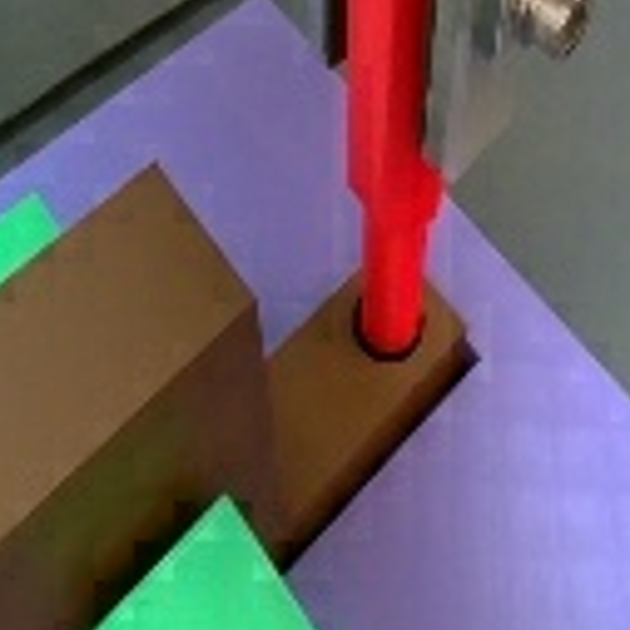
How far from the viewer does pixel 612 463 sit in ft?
0.638

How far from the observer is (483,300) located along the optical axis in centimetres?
21.7

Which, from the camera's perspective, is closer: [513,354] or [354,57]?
[354,57]

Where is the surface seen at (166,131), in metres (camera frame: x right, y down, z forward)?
(-0.047, -0.044, 0.249)

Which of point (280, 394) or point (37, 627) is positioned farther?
point (280, 394)

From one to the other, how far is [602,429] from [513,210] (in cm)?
11.2

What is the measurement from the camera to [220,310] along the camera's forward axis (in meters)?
0.124

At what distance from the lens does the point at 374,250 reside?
18.1cm

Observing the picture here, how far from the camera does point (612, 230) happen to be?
29.0 centimetres

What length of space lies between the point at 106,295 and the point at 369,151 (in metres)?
0.058

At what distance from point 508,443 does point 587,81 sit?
0.572 feet

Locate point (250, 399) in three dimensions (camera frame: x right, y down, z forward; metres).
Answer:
(-0.011, 0.011, 0.137)

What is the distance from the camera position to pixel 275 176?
239 millimetres

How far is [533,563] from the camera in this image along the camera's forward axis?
18.5 cm

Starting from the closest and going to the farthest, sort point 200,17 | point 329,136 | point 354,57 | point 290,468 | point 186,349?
1. point 186,349
2. point 354,57
3. point 290,468
4. point 329,136
5. point 200,17

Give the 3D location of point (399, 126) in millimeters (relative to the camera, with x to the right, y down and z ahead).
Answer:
(16, -27, 147)

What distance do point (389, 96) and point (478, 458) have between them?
85 millimetres

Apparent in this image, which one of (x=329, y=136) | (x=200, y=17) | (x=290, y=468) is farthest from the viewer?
(x=200, y=17)

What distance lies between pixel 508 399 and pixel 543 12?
107 mm

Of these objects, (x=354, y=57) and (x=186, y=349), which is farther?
(x=354, y=57)

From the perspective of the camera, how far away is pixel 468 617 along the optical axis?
0.594 feet

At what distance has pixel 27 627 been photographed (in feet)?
0.414

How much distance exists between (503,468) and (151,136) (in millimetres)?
133
